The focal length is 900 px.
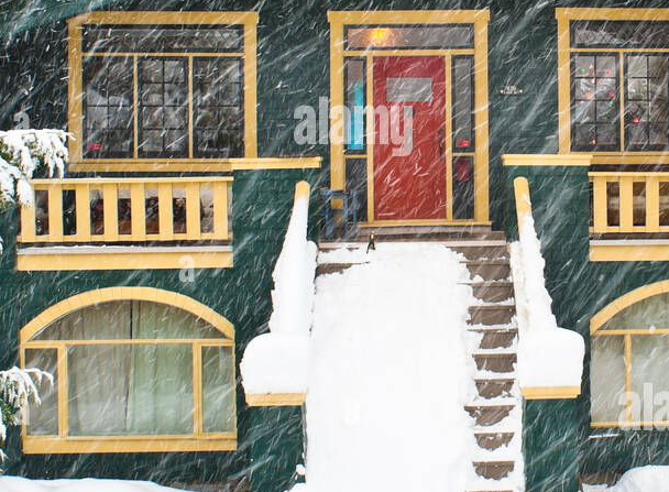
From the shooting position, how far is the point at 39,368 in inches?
390

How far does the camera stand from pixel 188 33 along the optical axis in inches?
457

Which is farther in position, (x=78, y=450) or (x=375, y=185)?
(x=375, y=185)

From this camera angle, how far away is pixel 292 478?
813cm

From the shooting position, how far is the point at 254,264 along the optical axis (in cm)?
972

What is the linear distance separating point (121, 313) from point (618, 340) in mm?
5511

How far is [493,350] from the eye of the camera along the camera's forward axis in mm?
8852

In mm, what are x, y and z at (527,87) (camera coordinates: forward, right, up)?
(11639, 2534, 2080)

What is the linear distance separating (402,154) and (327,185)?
113 cm

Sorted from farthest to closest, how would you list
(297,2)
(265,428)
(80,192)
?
(297,2) → (80,192) → (265,428)

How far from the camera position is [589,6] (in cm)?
1154

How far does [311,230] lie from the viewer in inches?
438

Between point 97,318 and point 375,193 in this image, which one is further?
point 375,193

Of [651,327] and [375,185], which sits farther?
[375,185]

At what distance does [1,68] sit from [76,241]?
3063 mm

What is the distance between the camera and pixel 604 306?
9.88 metres

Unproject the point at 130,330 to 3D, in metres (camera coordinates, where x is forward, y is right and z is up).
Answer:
(9.94, -2.22, -0.91)

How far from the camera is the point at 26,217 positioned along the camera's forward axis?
9.53 m

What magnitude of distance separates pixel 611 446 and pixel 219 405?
432 cm

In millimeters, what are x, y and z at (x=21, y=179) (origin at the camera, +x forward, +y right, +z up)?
(4474, -1546, 330)

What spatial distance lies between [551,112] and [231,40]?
4.29 meters

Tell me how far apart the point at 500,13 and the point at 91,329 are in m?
6.44

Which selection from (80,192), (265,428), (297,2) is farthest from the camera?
(297,2)
